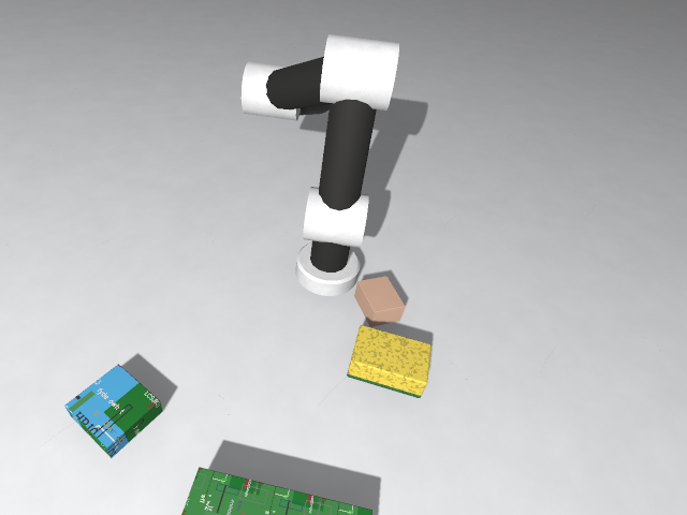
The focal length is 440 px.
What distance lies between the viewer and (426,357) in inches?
23.46

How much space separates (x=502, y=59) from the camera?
164.9 centimetres

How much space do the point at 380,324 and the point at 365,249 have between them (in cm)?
16.9

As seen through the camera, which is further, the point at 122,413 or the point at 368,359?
the point at 368,359

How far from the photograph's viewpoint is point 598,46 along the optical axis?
1.897 metres

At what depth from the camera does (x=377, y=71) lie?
0.514m

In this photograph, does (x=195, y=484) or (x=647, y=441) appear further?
(x=647, y=441)

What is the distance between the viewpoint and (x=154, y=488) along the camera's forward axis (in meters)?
0.461

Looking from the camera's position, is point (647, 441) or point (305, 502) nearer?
point (305, 502)

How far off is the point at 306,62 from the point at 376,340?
38.6 cm

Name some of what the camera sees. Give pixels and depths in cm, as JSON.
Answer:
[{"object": "box", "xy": [114, 410], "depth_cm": 48.7}, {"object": "sponge", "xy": [390, 362], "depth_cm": 58.2}, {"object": "block", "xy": [379, 300], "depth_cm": 66.0}]

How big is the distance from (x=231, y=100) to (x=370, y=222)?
23.02 inches

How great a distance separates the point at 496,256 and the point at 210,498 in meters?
0.617

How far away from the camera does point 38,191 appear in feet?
2.577

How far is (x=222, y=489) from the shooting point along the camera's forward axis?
0.437 m

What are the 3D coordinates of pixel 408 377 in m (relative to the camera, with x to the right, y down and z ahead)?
(0.081, 0.152, 0.570)

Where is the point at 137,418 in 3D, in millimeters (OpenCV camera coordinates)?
(-234, 184, 484)

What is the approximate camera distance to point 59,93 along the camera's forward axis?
1070 mm
